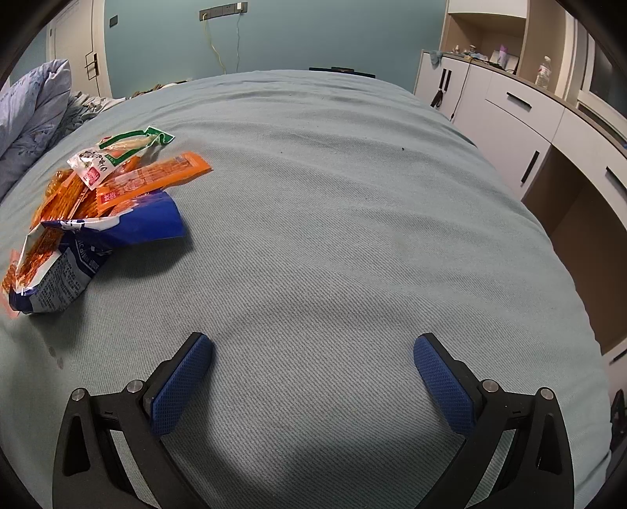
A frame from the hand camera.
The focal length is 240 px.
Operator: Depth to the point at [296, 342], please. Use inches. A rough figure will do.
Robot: 5
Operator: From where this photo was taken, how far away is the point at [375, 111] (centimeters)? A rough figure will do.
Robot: 34
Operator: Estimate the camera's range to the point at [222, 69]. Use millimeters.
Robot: 1210
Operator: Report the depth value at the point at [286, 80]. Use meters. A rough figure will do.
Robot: 0.49
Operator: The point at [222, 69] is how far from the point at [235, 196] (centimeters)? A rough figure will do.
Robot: 173
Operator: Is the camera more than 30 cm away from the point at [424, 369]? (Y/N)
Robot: N
